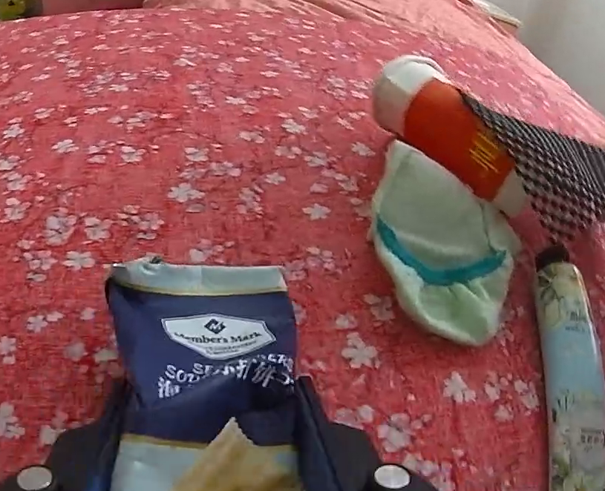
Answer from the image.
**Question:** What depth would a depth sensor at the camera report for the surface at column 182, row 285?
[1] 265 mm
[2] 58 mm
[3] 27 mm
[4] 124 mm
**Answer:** [4]

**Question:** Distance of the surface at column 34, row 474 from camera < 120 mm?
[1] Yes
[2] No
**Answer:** [1]

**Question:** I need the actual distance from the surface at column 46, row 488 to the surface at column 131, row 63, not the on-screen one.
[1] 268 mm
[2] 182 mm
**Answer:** [1]

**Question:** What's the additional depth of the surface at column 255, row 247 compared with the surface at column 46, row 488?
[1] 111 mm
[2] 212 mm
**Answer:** [1]

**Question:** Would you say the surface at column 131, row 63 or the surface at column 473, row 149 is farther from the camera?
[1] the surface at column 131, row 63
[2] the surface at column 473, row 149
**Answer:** [1]

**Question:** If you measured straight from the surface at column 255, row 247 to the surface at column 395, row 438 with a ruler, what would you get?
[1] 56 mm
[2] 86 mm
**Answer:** [2]

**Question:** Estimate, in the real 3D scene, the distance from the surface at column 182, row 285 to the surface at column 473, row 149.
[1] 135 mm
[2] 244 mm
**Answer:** [1]

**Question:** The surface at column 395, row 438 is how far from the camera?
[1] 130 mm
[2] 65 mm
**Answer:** [1]

